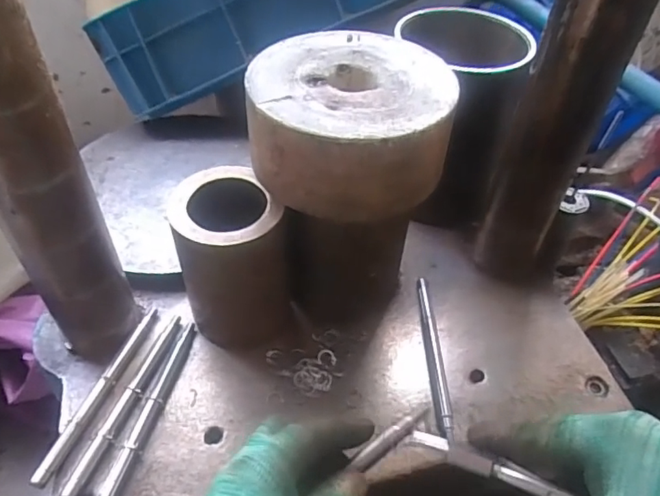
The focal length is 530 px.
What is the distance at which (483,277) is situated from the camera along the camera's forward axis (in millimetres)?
530

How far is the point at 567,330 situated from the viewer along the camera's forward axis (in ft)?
1.618

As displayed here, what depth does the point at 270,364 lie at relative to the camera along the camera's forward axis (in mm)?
452

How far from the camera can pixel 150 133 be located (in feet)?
2.141

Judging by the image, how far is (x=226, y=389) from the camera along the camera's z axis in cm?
44.1

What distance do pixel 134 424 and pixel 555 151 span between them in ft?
1.324

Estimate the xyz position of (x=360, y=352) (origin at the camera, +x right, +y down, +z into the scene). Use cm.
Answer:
(2.7, 9.3, 47.0)

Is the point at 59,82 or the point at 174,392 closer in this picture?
the point at 174,392

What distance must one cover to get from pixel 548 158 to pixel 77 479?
1.447 ft

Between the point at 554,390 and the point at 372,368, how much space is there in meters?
0.156

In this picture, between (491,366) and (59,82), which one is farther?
(59,82)

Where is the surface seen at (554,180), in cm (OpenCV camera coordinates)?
(19.4, -5.8, 45.7)

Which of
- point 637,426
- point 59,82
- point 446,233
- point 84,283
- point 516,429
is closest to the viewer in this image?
point 637,426

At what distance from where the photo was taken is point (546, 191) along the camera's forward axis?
18.26 inches

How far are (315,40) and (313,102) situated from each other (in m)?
0.089

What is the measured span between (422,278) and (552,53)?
23.5cm

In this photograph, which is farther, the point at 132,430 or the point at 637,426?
the point at 132,430

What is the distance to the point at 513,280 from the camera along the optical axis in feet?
1.695

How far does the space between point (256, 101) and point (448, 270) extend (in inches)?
11.21

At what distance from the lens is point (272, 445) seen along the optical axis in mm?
298

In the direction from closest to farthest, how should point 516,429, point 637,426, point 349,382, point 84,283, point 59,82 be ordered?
point 637,426 → point 516,429 → point 84,283 → point 349,382 → point 59,82

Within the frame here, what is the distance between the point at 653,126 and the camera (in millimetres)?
667

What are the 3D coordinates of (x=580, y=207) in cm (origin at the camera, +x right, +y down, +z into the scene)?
(24.0, -3.9, 50.6)
